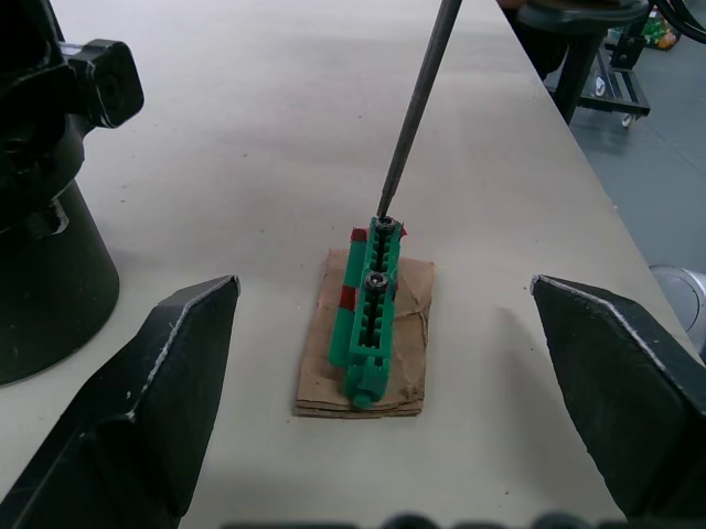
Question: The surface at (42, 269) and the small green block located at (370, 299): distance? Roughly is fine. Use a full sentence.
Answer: The Euclidean distance from the surface at (42, 269) to the small green block located at (370, 299) measures 7 cm.

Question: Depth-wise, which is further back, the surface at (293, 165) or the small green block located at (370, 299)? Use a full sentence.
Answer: Of the two, the surface at (293, 165) and the small green block located at (370, 299), the farther is the surface at (293, 165).

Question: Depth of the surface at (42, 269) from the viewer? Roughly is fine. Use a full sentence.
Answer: From where the picture was taken, the surface at (42, 269) is about 9 cm away.

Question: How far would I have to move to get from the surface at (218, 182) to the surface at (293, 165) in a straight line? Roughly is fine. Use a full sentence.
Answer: Between the surface at (218, 182) and the surface at (293, 165), the distance is 3 cm.

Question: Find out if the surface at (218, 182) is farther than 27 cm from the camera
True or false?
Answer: False.

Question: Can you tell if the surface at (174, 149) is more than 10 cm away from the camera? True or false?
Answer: True.

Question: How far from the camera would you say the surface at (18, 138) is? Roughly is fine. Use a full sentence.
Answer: Along the camera's viewing axis, the surface at (18, 138) is 7 cm out.

